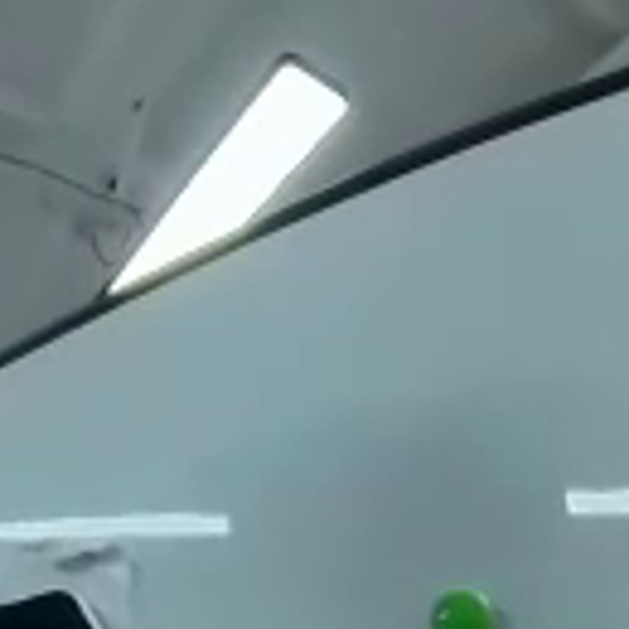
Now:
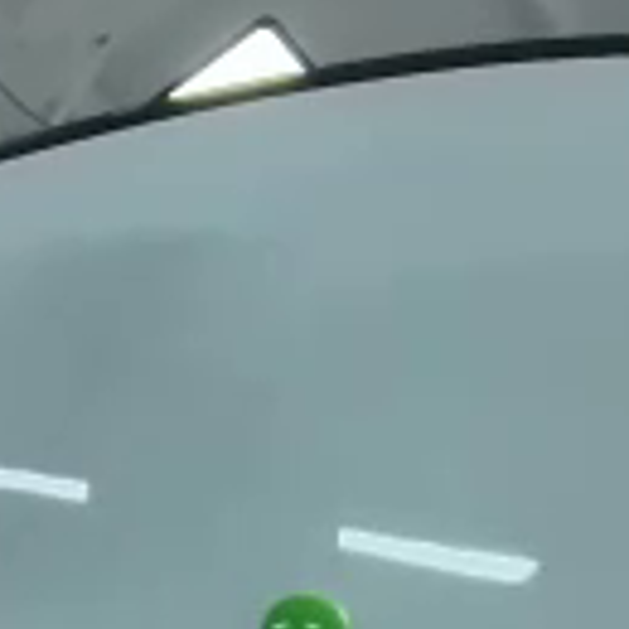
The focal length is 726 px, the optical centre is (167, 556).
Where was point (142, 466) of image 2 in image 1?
[324, 523]
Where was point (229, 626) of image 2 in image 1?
[408, 615]
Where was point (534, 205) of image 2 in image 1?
[560, 256]
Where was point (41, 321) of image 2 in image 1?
[216, 428]
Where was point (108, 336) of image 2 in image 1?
[272, 430]
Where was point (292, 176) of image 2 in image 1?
[374, 271]
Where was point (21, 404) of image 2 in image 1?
[221, 494]
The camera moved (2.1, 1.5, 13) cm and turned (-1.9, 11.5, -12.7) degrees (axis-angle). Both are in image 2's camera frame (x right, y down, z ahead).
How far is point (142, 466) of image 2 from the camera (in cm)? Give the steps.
Match in image 1: (324, 523)
Lens distortion: small
With the camera's turn undone = (324, 523) rotated by (1.9, -11.5, 12.7) degrees = (183, 519)
Shift in y = 519 − 466 = 53 px
Pixels from centre = 519 − 556 = -37 px
Depth = (focal length × move down − pixels from centre × move ahead) ÷ shift = (726 × 1.5 − (-37) × 13) ÷ 53 = (1089 − (-481)) ÷ 53 = 1570 ÷ 53 = 29.6 cm
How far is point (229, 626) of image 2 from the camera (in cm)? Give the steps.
Match in image 1: (408, 615)
Lens distortion: too large to triangulate
Estimated depth ≈ 25.3 cm
